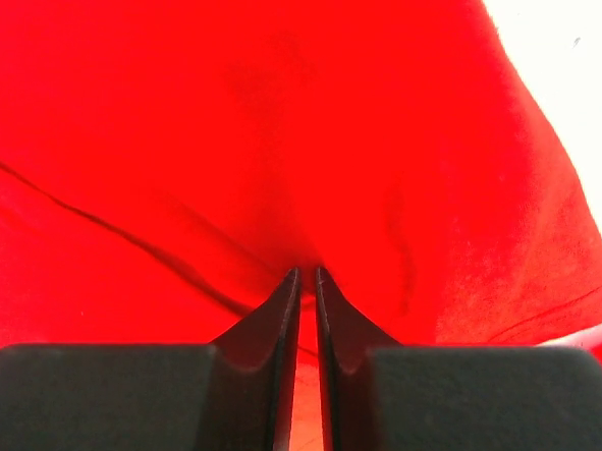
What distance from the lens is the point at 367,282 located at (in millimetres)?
146

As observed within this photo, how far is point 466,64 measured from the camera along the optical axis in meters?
0.117

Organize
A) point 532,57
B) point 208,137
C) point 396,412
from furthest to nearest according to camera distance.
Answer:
1. point 208,137
2. point 532,57
3. point 396,412

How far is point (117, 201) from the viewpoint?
147 millimetres

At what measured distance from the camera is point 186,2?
4.73 inches

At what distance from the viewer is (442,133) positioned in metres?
0.125

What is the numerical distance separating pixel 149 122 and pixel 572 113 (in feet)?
0.457

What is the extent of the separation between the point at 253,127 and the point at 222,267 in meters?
0.055

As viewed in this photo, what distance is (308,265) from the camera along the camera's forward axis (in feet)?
0.493

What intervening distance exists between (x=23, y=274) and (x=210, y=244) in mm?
74

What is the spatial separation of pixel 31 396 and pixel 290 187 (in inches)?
4.43

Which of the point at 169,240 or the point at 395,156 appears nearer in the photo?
the point at 395,156

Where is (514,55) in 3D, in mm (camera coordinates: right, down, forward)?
(63, -50, 115)

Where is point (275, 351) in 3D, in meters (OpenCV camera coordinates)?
(-0.005, 0.024, 0.075)

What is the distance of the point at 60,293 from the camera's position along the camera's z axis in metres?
0.161

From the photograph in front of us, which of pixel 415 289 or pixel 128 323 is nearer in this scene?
pixel 415 289

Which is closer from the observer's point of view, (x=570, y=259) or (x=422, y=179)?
(x=422, y=179)

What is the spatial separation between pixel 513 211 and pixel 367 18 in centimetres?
8.0

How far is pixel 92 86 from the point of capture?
5.12 inches

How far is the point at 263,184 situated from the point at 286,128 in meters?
0.021

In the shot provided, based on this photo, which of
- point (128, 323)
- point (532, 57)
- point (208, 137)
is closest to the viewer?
point (532, 57)

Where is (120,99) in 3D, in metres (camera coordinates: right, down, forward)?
(-0.059, -0.042, 0.132)

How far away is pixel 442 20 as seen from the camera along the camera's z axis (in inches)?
4.40
